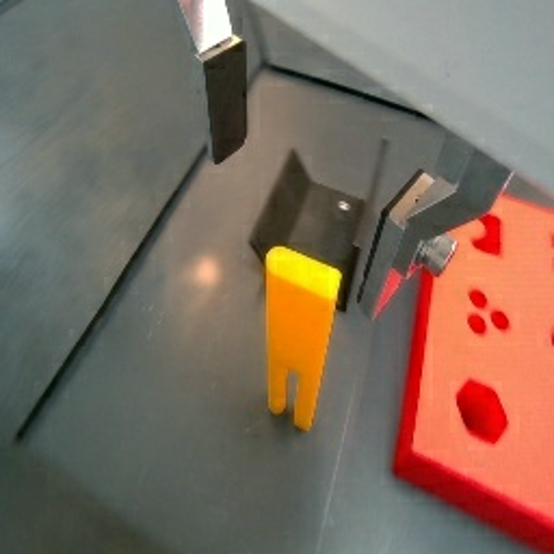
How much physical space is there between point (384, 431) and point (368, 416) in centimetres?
1.5

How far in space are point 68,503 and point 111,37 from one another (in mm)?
358

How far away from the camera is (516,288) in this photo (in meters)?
0.291

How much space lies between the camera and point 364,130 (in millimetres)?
473

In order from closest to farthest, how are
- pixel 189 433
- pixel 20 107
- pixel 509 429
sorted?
1. pixel 509 429
2. pixel 189 433
3. pixel 20 107

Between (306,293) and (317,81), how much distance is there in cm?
43.3

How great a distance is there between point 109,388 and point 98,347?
0.037m

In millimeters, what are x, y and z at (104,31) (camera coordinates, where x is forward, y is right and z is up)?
(378, -186, 209)

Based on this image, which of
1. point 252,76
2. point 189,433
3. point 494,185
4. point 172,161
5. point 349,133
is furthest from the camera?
point 252,76

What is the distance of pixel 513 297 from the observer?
0.287 meters

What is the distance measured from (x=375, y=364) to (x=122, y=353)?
0.783ft

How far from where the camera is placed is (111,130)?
0.367 metres

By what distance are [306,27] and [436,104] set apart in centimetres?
3.3

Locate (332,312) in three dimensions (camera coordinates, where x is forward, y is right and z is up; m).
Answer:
(0.178, 0.032, -0.013)

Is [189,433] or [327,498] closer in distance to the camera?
[327,498]

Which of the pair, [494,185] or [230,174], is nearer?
[494,185]

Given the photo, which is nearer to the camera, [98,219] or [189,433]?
[189,433]

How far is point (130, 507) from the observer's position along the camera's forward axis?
0.859 ft

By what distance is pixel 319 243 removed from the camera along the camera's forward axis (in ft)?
1.222

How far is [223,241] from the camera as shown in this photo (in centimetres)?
38.4

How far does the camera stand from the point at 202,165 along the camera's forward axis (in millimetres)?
442

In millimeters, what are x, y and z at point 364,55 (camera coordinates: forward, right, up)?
(73, 20, 36)

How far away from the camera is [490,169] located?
81 mm
